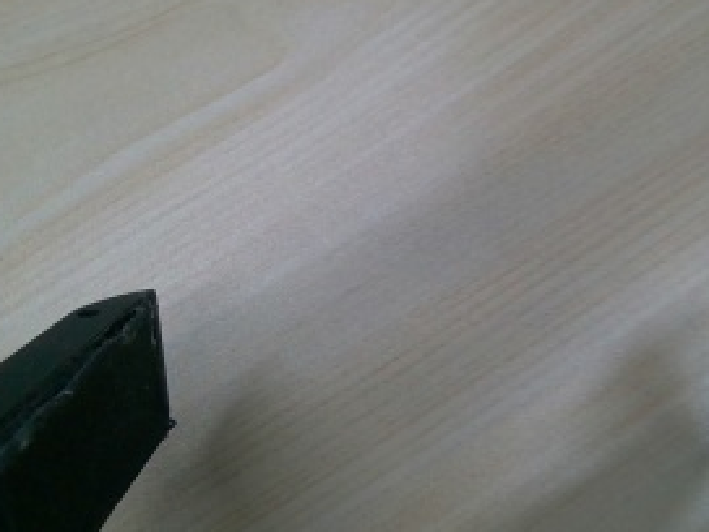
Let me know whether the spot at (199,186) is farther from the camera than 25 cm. no
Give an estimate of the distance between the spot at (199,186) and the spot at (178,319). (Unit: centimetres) roughly 2.9 cm
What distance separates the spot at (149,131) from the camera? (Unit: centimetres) roughly 12.9 cm
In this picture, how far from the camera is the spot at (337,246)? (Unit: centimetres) roughly 11.6 cm
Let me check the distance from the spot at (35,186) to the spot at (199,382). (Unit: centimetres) roughly 6.0 cm
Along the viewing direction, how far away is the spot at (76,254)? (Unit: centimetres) roughly 12.2 cm
